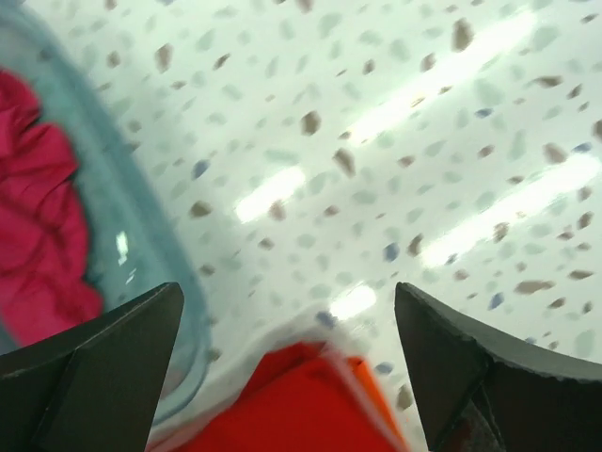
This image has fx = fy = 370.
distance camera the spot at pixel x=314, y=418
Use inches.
12.0 inches

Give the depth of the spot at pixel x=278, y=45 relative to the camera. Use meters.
0.313 meters

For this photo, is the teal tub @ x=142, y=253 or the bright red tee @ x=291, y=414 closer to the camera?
the bright red tee

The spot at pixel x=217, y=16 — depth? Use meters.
0.316 meters

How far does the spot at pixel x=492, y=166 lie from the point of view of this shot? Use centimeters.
30.9 centimeters

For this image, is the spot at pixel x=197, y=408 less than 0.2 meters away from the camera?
no

